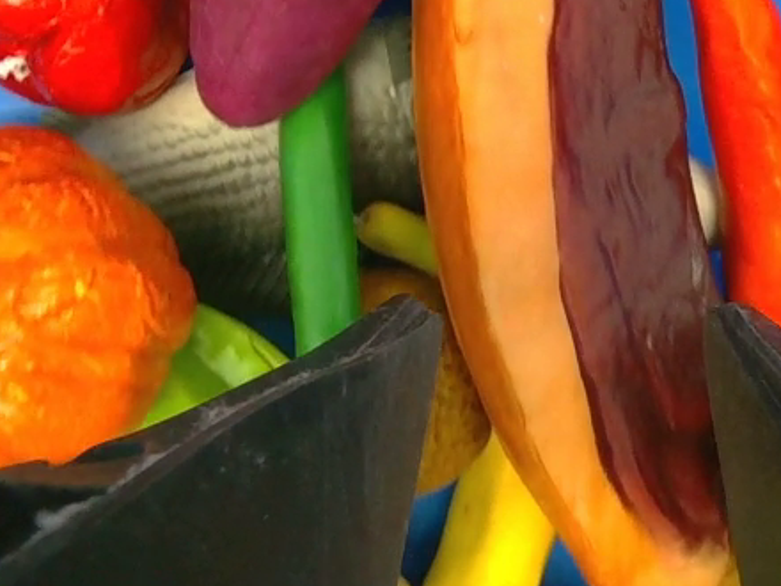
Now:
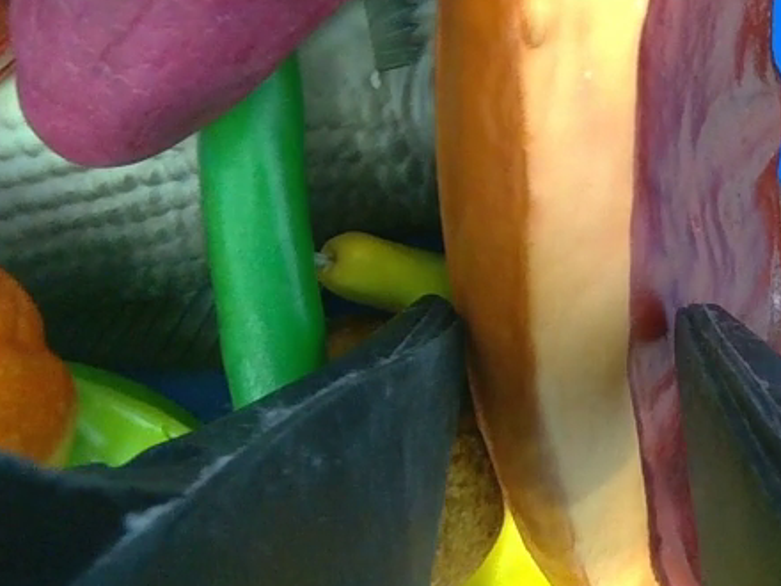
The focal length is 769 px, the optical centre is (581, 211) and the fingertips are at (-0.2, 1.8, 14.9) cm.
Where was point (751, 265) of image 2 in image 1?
[668, 222]
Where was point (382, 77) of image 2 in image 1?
[396, 88]
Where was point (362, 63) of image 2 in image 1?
[383, 79]
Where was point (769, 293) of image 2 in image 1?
[687, 247]
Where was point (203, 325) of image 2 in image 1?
[278, 280]
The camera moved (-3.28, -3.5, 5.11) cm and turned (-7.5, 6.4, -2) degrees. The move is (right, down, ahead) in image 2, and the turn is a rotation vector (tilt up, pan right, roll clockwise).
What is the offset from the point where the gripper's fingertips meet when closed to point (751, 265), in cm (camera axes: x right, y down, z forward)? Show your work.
Same point in image 1: (668, 222)
Lens distortion: small
With the camera's turn undone = (668, 222) rotated by (7.5, -6.4, 2) degrees = (583, 123)
Parallax in x = 583 - 751 = -168 px
Pixels from centre = 583 - 581 = 2 px
Depth = (focal length * move right - pixels from centre * move ahead) / parallax = (769 * (-3.28) - 2 * 5.11) / (-168) = (-2522.32 - 10.22) / (-168) = -2532.54 / (-168) = 15.1 cm
Right of the camera = (x - centre x) * depth / focal length = (751 - 581) * 15.1 / 769 = 3.3 cm
Down from the camera = (y - centre y) * depth / focal length = (265 - 211) * 15.1 / 769 = 1.1 cm
Offset = (right, down, depth) - fingertips = (3.3, 1.1, 15.1) - (-0.2, 1.8, 14.9) = (3.5, -0.7, 0.2) cm
Between the fingers? maybe
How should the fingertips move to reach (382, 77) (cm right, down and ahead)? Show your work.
Same point in image 1: (396, 88)
Lens distortion: small
With the camera's turn undone = (396, 88) rotated by (7.5, -6.4, 2) degrees = (301, -33)
Parallax in y = -33 - 77 = -110 px
Pixels from centre = -33 - 211 = -244 px
Depth = (focal length * move down - pixels from centre * move ahead) / parallax = (769 * (-3.5) - (-244) * 5.11) / (-110) = (-2691.5 - (-1246.84)) / (-110) = -1444.66 / (-110) = 13.1 cm
Right of the camera = (x - centre x) * depth / focal length = (382 - 581) * 13.1 / 769 = -3.4 cm
Down from the camera = (y - centre y) * depth / focal length = (77 - 211) * 13.1 / 769 = -2.3 cm
Offset = (right, down, depth) - fingertips = (-3.4, -2.3, 13.1) - (-0.2, 1.8, 14.9) = (-3.2, -4.1, -1.8) cm
Between the fingers? no
